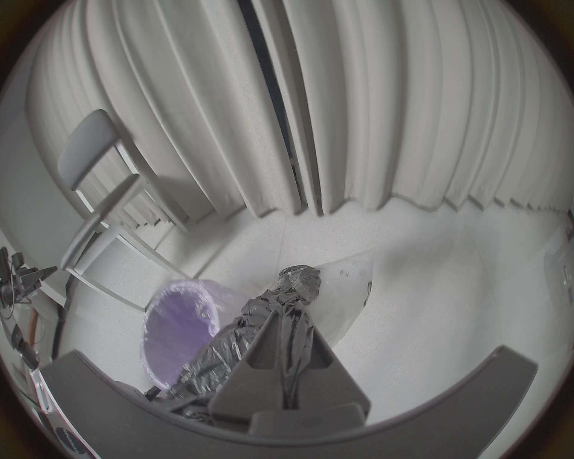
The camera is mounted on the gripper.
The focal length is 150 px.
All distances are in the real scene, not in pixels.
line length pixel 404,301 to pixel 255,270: 50.2 centimetres
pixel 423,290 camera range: 35.3 centimetres
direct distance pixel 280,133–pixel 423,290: 65.1 centimetres
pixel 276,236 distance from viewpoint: 63.4 centimetres
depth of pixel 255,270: 55.4 centimetres
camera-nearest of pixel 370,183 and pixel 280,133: Pixel 280,133
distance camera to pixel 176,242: 78.4 centimetres
